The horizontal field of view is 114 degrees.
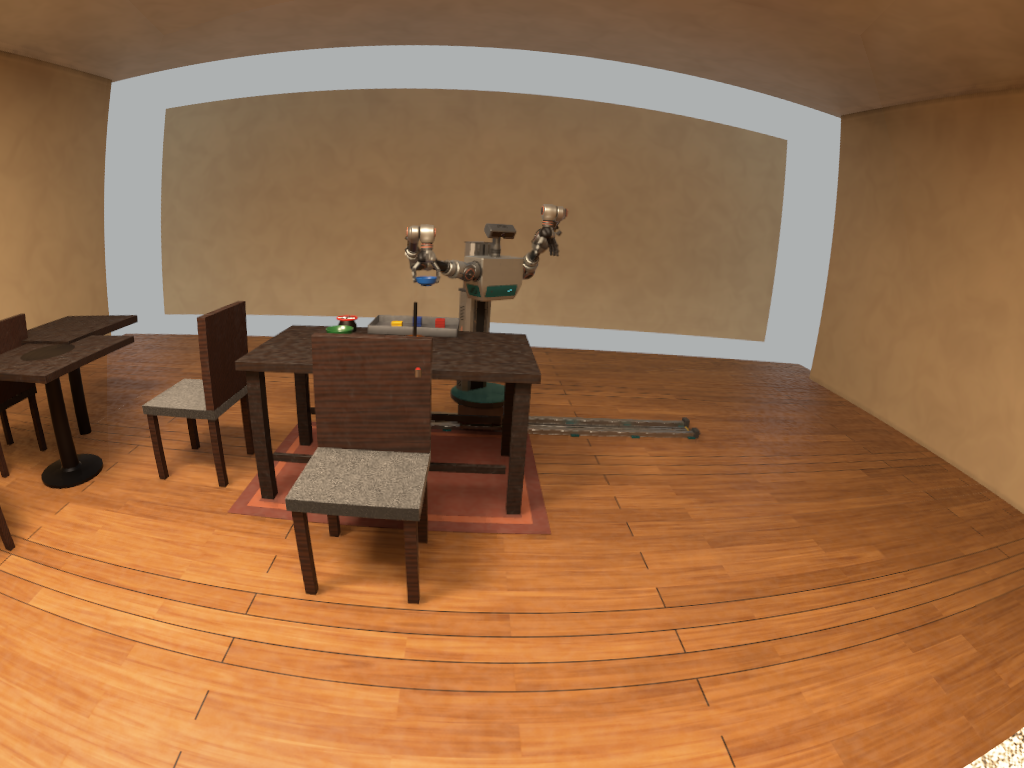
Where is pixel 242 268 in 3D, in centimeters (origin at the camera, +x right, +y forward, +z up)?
(-388.3, 661.5, 166.4)

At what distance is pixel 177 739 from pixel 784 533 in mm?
2790

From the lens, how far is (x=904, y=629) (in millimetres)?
1598

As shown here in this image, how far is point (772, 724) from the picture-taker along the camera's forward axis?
127.3cm

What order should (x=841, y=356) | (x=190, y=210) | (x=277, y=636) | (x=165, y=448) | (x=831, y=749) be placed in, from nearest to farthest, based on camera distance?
(x=831, y=749), (x=277, y=636), (x=165, y=448), (x=841, y=356), (x=190, y=210)

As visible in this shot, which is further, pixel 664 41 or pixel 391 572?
pixel 664 41

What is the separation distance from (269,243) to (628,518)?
6271 millimetres

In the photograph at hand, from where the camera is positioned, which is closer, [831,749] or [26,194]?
[831,749]

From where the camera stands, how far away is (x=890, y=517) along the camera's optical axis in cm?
249.2

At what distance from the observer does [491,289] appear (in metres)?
3.14

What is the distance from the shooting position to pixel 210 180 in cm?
617.0

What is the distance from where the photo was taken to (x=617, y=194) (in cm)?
664.6

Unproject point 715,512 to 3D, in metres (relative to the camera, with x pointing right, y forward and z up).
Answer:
(1.106, 2.597, -0.698)

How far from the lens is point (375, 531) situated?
7.442 ft

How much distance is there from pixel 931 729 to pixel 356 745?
6.333ft

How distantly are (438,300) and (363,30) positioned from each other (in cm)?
380.8

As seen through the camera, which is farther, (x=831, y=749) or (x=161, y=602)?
(x=161, y=602)

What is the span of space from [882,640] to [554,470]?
6.578 feet

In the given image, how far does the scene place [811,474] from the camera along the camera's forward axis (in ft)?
10.04

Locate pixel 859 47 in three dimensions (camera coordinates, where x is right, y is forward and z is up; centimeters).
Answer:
(266.7, 272.5, 258.2)

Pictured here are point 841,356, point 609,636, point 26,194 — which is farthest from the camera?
point 841,356

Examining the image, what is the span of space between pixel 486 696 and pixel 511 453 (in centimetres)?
116.5

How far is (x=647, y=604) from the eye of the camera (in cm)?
189.5
